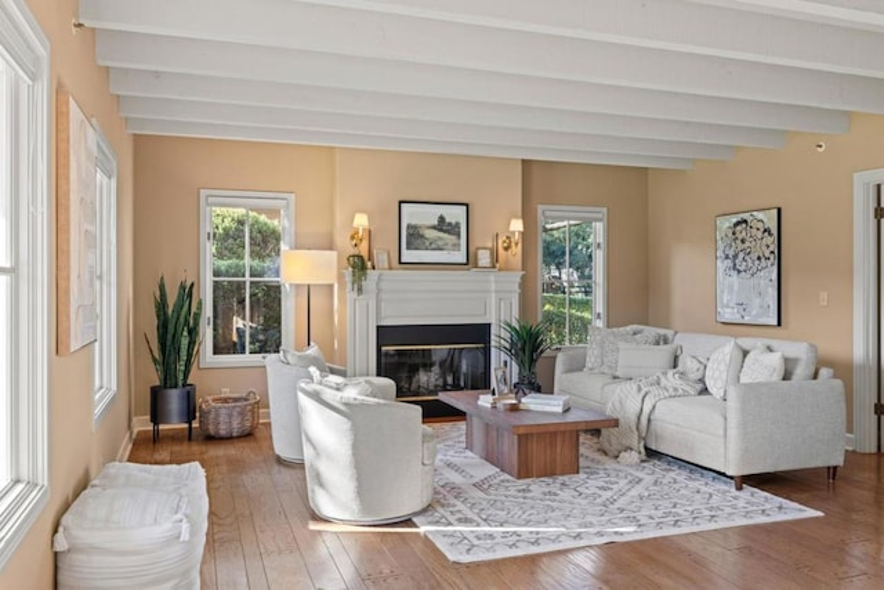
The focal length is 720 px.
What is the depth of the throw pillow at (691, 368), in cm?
530.9
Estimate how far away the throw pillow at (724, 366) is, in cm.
488.7
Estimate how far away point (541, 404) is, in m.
4.88
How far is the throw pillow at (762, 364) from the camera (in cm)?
464.5
